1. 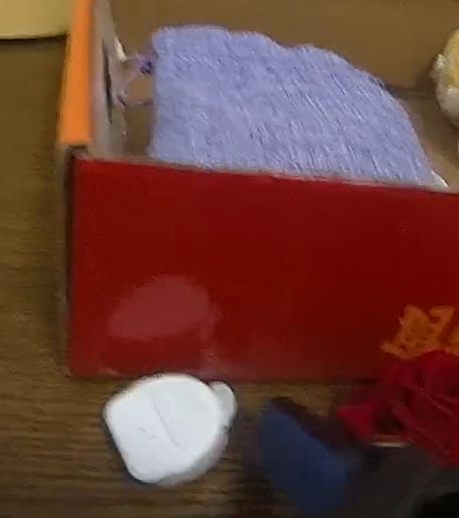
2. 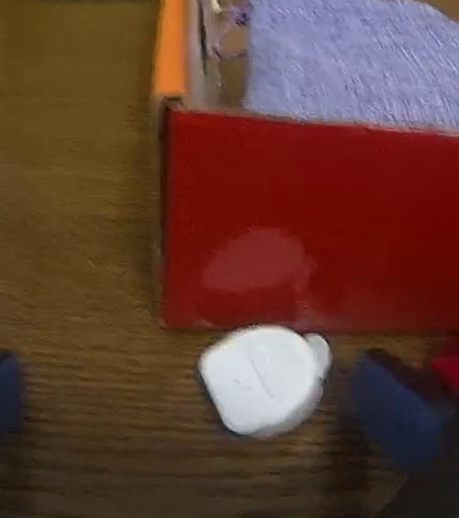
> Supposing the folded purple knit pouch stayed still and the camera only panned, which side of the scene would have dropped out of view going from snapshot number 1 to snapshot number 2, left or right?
Right.
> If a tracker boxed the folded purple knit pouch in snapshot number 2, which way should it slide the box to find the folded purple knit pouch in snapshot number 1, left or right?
Left.
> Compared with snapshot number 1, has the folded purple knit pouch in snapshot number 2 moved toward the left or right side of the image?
Right.
